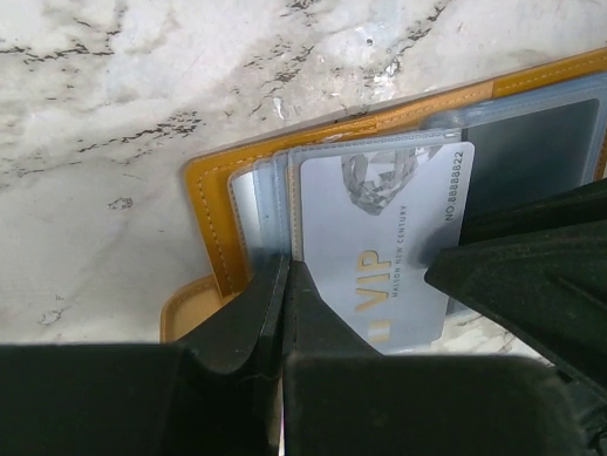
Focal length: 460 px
- the surface at (401, 434) compared to the surface at (365, 138), nearer: the surface at (401, 434)
- the surface at (360, 59) depth value: 129 mm
- the surface at (287, 237) distance to camera: 144 mm
- 3D distance between the surface at (483, 269) and the surface at (567, 99): 66 mm
- lens-to-surface at (567, 99) distance: 151 mm
- the surface at (222, 258) observed depth: 144 mm
- depth reading for the surface at (483, 269): 141 mm
